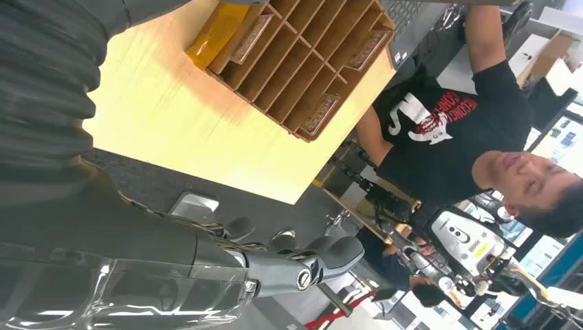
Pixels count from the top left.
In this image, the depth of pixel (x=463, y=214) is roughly 192.3 centimeters.
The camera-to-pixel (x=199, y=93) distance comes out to 41.3 centimeters.
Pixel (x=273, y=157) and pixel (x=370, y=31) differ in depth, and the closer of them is pixel (x=370, y=31).
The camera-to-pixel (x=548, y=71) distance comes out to 229.3 centimeters.
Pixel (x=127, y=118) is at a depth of 36.1 centimeters.
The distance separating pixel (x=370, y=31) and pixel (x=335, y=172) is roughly 234.1 centimeters.
